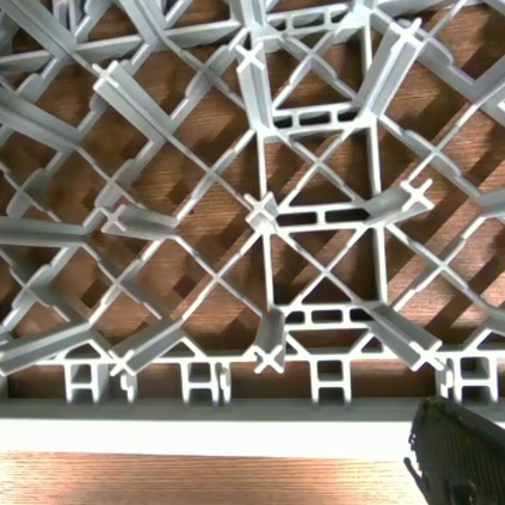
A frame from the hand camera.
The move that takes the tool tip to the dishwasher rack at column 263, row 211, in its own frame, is 0.02 m right, 0.02 m up and 0.08 m forward.
